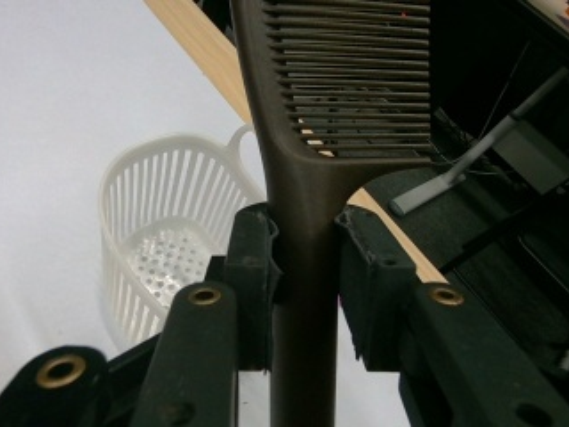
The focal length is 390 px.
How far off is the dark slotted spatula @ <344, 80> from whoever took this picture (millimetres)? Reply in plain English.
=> The distance from the camera to the dark slotted spatula @ <344, 80> is 80 mm.
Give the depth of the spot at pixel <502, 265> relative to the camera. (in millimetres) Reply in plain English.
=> Along the camera's viewing axis, the spot at pixel <502, 265> is 1396 mm out.
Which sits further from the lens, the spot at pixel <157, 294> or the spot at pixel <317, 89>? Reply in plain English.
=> When the spot at pixel <317, 89> and the spot at pixel <157, 294> are compared by camera distance, the farther is the spot at pixel <157, 294>.
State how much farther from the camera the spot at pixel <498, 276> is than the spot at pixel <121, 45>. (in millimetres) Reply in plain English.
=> Compared with the spot at pixel <121, 45>, the spot at pixel <498, 276> is farther from the lens by 951 mm.
